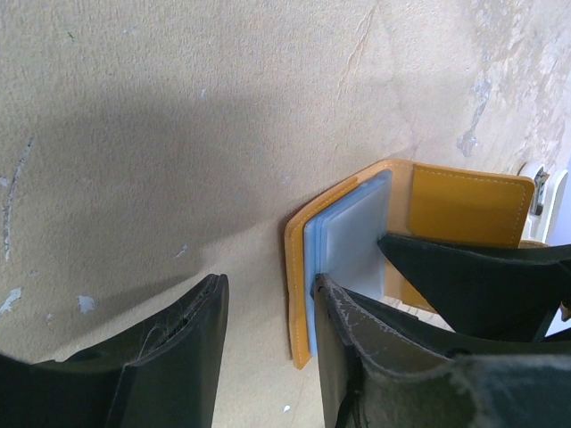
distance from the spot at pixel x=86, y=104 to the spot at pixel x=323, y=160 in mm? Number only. 106
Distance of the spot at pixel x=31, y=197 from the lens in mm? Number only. 107
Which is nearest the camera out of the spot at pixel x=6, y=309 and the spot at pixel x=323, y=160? spot at pixel x=6, y=309
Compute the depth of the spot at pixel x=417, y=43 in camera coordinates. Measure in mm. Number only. 200
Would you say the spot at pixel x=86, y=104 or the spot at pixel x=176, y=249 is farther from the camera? spot at pixel x=176, y=249
